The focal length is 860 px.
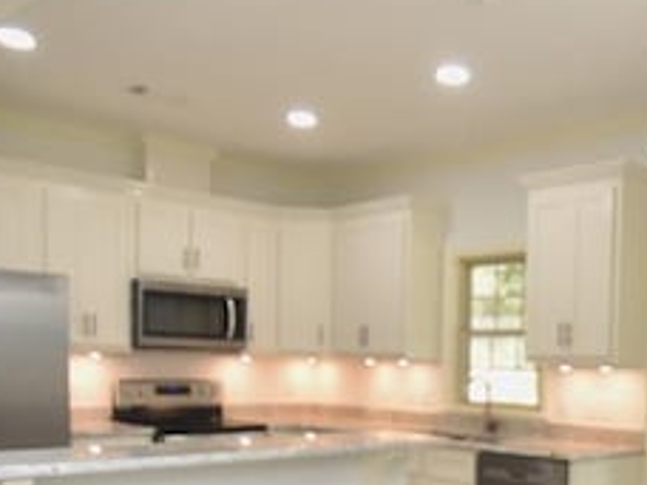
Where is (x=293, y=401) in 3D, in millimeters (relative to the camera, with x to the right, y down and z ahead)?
(-203, 1205, 6546)

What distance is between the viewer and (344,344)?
6.06 m

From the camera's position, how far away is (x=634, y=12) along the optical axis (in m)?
3.32

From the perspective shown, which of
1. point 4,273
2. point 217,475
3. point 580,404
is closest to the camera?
point 217,475

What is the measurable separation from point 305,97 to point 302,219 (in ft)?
5.11

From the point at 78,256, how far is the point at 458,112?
2365 mm

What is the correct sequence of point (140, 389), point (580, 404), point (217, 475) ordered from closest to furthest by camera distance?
point (217, 475) → point (580, 404) → point (140, 389)

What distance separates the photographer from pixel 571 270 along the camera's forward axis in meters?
4.53

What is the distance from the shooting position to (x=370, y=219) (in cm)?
592

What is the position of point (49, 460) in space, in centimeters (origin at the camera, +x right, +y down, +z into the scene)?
(-77, 65, 265)

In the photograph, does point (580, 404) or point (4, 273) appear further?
point (580, 404)

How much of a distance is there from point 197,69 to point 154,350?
200cm

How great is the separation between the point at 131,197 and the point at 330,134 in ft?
4.14

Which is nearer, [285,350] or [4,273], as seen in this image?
[4,273]

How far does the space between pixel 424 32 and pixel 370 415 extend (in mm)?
3302

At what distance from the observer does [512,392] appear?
526 cm

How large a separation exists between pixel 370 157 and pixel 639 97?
7.45ft

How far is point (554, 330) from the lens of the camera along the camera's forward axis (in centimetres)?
460

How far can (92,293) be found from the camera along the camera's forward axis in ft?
18.0

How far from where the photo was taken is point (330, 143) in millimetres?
5842

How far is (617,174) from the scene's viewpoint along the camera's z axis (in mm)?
4364

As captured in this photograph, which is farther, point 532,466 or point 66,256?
point 66,256

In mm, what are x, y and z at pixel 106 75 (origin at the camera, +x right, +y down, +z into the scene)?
(-999, -775, 4703)
